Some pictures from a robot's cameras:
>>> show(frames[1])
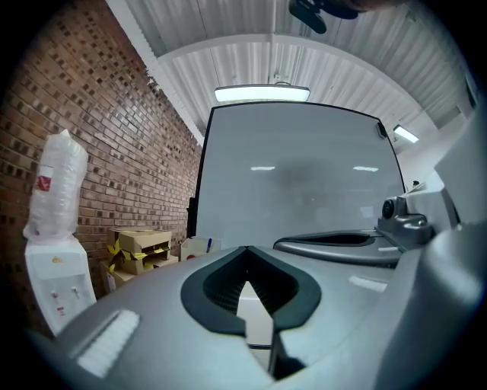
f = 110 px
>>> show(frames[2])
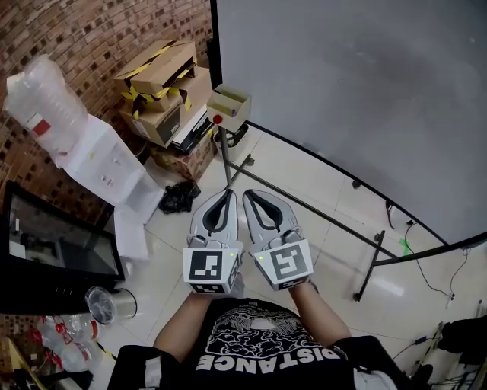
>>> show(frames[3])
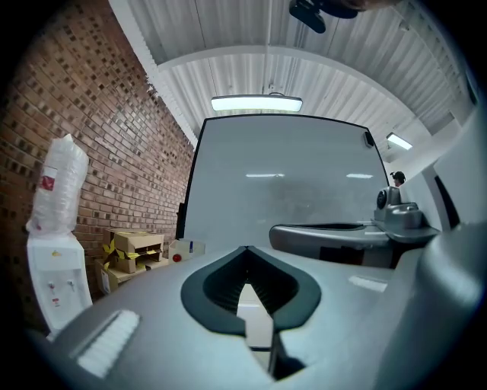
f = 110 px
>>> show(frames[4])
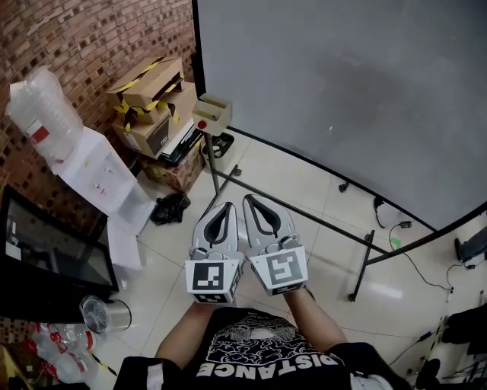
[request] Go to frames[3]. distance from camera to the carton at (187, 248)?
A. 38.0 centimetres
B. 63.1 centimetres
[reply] A
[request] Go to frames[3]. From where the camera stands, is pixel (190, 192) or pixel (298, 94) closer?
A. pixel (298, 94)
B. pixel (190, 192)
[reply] B
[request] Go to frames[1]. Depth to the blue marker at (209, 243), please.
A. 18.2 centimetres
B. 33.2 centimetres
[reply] B
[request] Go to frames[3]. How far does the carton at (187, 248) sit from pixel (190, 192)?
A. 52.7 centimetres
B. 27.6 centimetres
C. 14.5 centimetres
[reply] B
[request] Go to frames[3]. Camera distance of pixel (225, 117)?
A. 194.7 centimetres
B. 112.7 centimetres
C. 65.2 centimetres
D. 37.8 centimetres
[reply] C
